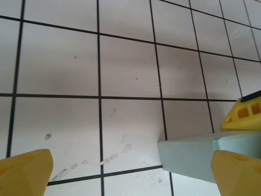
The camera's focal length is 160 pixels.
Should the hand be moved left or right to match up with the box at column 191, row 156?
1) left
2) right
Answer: 2) right
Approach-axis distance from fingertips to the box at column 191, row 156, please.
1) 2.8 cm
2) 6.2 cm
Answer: 2) 6.2 cm
